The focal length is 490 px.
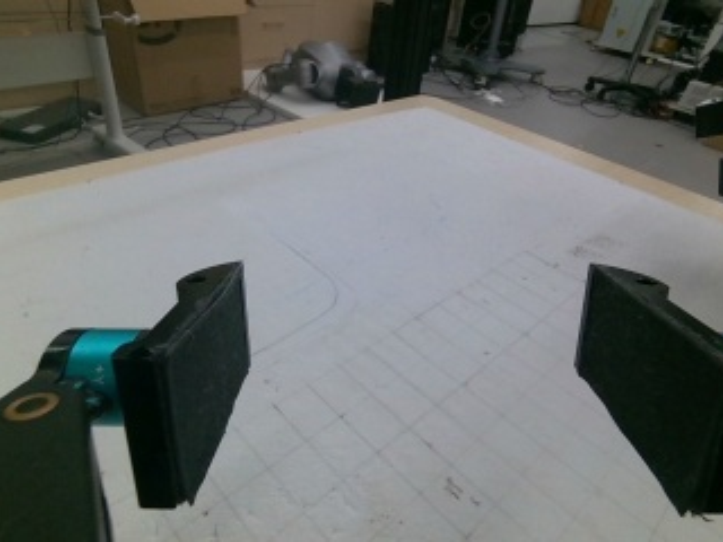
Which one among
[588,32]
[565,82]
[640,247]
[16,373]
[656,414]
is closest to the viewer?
[656,414]

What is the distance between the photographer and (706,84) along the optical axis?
9.538ft

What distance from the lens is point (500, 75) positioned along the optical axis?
340.2cm

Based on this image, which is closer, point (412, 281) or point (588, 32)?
point (412, 281)

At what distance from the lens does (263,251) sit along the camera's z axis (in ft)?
1.062

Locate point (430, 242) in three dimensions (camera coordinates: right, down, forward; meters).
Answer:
(0.049, -0.020, 0.353)

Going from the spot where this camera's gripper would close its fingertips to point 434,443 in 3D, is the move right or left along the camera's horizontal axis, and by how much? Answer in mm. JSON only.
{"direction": "right", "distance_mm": 22}

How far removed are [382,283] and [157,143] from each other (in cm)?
198.4

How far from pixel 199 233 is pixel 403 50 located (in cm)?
121.0

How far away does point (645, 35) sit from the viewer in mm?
3527

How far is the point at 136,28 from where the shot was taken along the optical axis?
204.5 cm

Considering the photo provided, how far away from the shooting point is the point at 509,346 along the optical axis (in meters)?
0.271

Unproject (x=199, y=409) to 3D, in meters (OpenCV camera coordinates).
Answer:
(-0.025, 0.022, 0.077)

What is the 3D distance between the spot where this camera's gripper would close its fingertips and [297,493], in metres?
0.118

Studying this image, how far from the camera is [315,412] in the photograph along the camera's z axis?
0.224 m

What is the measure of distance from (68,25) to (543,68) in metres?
3.249

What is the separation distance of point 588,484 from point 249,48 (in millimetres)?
3047

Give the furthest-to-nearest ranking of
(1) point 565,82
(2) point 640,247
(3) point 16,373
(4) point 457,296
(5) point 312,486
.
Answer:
1. (1) point 565,82
2. (2) point 640,247
3. (4) point 457,296
4. (3) point 16,373
5. (5) point 312,486

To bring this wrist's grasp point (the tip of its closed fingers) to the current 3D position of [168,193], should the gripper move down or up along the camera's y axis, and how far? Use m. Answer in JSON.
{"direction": "up", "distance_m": 0.067}

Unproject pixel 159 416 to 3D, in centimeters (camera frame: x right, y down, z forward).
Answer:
(-2.8, 2.0, 6.8)

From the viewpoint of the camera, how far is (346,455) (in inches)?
8.18

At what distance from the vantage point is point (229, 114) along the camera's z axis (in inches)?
93.19

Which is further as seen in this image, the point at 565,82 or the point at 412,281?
the point at 565,82

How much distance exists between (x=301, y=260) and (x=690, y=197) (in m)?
0.421

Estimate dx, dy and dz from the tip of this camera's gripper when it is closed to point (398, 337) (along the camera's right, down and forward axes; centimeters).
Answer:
(1.0, 2.9, 15.6)

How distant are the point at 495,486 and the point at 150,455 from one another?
0.170 metres

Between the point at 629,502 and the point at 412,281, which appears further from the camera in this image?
the point at 412,281
